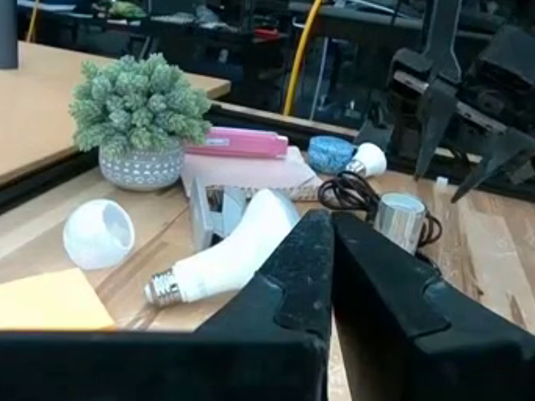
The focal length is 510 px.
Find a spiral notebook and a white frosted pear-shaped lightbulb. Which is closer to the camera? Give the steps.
Spiral notebook: pixel (252, 174), depth: about 62.8 cm
White frosted pear-shaped lightbulb: pixel (216, 271), depth: about 38.2 cm
Depths: 38.2 < 62.8
Closer to the camera: white frosted pear-shaped lightbulb
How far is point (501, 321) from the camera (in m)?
0.06
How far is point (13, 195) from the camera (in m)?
0.49
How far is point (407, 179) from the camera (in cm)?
71.1
